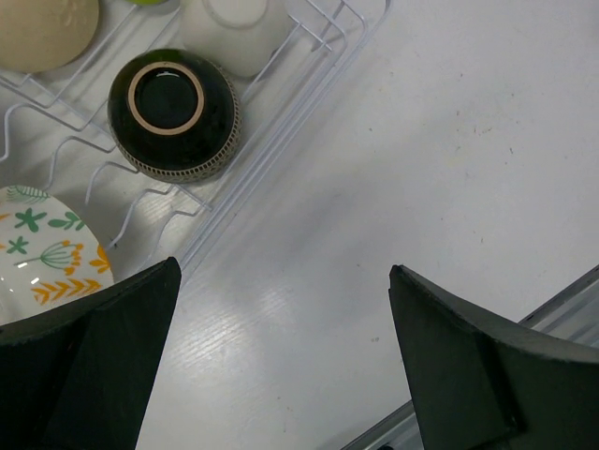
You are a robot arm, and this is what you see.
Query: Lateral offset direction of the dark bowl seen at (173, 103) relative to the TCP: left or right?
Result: left
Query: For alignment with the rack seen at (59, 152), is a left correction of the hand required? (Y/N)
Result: Y
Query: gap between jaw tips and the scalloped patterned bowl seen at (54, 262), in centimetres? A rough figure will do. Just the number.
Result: 18
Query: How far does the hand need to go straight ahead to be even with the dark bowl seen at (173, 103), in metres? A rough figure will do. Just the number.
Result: 0.16
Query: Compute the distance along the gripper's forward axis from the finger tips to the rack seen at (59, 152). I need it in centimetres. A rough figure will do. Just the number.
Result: 18
